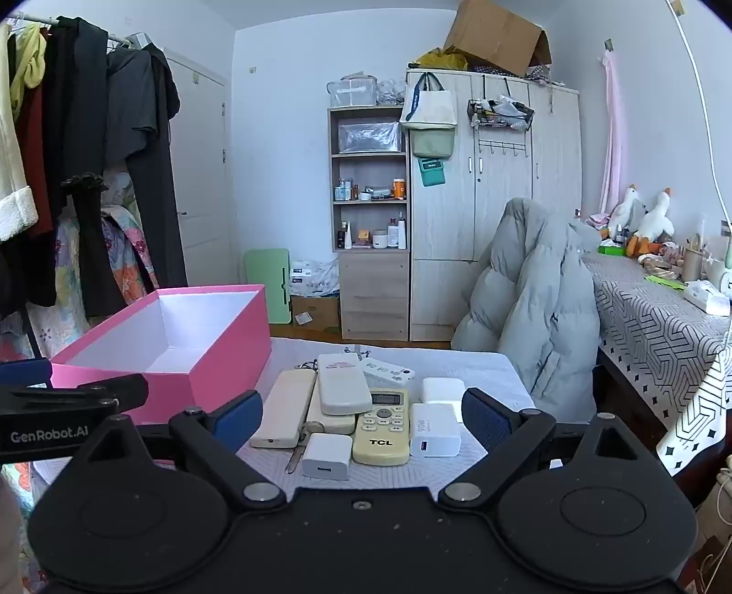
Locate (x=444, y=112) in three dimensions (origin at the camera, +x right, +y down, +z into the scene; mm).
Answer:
(457, -1145, 1634)

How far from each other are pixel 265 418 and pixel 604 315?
0.885m

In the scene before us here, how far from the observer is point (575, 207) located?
5.984 feet

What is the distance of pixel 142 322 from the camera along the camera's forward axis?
469 millimetres

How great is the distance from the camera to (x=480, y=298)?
108.6 centimetres

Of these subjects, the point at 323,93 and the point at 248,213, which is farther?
the point at 248,213

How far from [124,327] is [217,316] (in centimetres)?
16.3

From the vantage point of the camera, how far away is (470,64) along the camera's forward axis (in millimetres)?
1658

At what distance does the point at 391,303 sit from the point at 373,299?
12.5 centimetres

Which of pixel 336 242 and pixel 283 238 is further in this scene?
pixel 283 238

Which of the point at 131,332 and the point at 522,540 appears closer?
the point at 522,540

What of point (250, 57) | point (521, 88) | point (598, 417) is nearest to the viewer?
point (598, 417)

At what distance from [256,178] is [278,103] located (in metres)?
0.612

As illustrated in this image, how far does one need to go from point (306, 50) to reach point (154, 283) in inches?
81.80

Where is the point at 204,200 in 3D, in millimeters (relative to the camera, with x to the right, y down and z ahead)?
(-1066, -779, 2036)

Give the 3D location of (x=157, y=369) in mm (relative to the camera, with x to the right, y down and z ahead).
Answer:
(-330, 87, 474)

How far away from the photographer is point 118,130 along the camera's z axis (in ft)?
2.517

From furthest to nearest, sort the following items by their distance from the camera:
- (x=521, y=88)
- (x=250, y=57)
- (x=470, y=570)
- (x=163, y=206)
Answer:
(x=250, y=57) > (x=521, y=88) > (x=163, y=206) > (x=470, y=570)

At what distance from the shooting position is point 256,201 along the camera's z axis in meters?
2.422

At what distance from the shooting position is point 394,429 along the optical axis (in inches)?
13.26

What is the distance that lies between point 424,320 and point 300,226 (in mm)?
1128

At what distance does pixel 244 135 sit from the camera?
2244 mm

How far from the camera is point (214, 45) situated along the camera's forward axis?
173.3 centimetres
